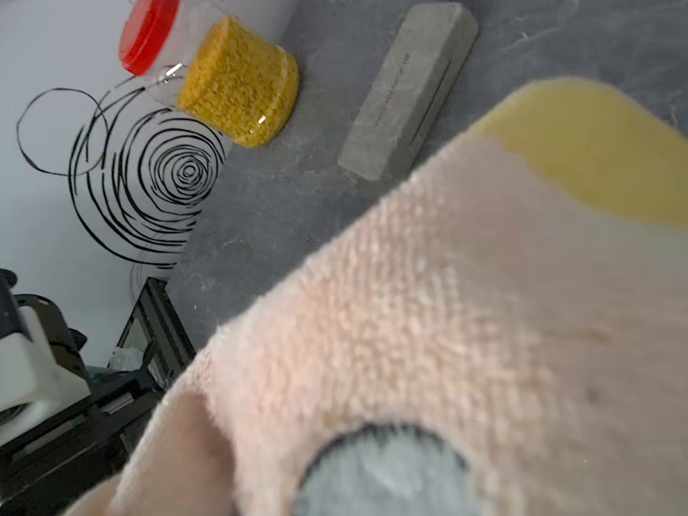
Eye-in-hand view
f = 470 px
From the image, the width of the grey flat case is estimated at 6.9 centimetres.
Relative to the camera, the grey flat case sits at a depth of 40.8 centimetres.
